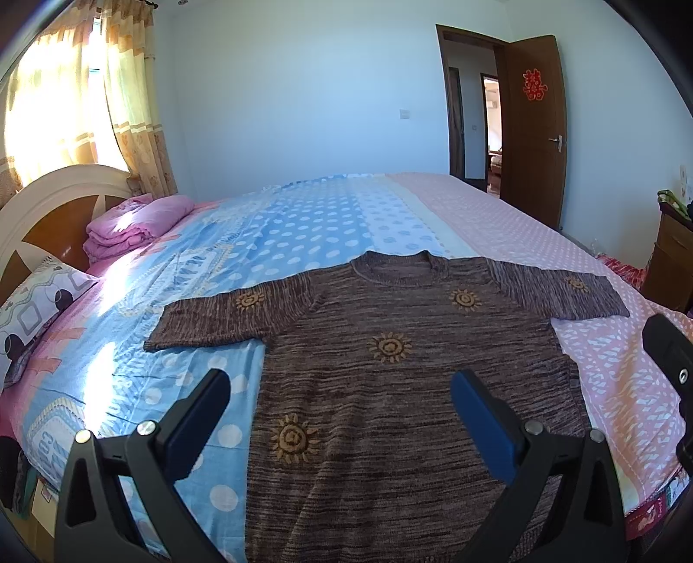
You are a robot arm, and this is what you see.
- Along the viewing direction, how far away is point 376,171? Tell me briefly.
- Point 376,171 has a depth from the camera of 2231 millimeters.
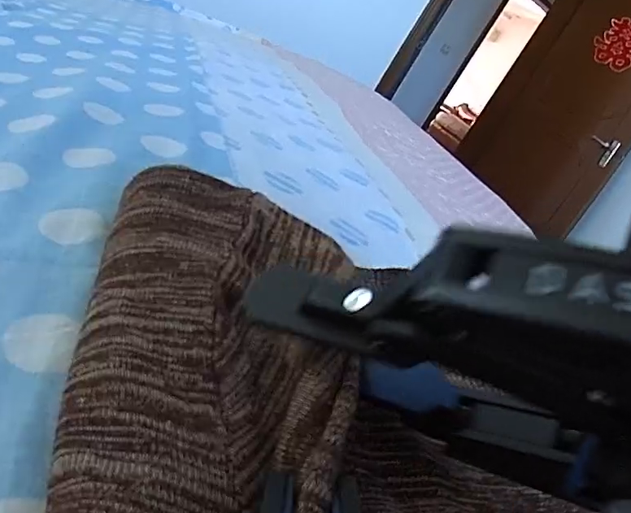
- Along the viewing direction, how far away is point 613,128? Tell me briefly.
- Point 613,128 has a depth from the camera of 2041 millimeters.
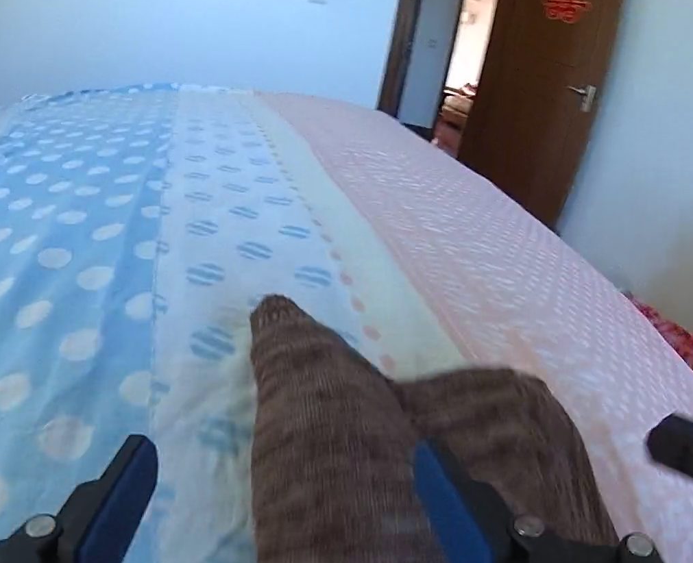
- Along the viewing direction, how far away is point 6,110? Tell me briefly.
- Point 6,110 has a depth from the camera of 772 millimeters.
